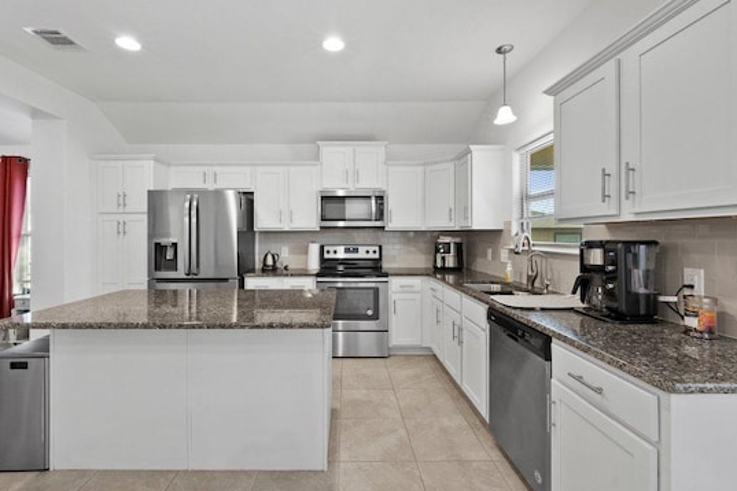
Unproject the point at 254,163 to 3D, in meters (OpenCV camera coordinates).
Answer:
(-1.31, -0.94, 4.49)

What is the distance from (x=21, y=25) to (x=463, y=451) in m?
4.09

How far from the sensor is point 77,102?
403 cm

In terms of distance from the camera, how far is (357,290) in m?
4.28

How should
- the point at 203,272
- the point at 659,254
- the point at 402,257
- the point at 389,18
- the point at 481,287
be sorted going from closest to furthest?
the point at 659,254 → the point at 389,18 → the point at 481,287 → the point at 203,272 → the point at 402,257

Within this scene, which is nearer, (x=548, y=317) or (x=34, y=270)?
(x=548, y=317)

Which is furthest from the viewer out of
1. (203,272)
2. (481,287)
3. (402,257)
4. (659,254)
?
(402,257)

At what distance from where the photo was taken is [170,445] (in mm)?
2142

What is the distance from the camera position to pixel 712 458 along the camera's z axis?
1234mm

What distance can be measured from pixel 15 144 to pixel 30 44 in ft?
10.8

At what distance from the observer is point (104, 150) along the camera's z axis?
4426mm

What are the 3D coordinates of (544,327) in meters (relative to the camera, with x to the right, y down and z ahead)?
(0.79, 0.37, 1.88)

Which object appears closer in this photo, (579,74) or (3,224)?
(579,74)

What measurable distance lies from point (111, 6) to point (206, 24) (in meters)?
0.57

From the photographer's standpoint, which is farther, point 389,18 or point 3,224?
point 3,224

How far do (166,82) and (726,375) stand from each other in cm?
434

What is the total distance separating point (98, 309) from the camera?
218cm

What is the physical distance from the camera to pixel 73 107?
396 cm

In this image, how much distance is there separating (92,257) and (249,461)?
3.28 m

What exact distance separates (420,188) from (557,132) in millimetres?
2331

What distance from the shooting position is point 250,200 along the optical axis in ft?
14.8

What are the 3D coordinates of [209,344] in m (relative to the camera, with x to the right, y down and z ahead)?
(-0.86, 0.53, 2.13)

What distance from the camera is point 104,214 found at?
4.21 m
